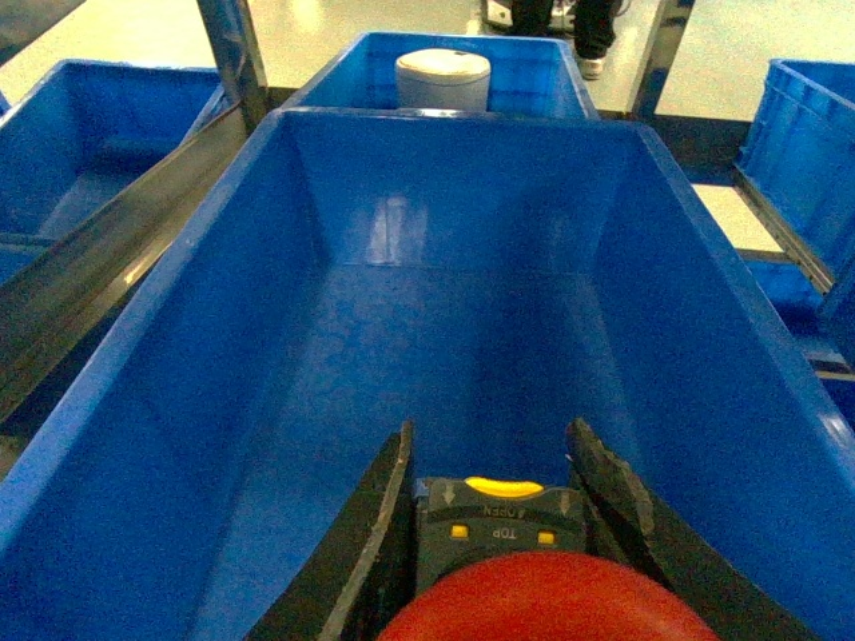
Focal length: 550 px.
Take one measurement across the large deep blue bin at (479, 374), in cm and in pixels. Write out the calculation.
True size ≈ 34.9 cm
Endpoints: (82, 374), (812, 374)
Size in pixels = 812 - 82 = 730 px
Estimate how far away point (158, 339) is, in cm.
29.0
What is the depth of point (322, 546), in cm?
7.1
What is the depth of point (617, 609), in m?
0.07
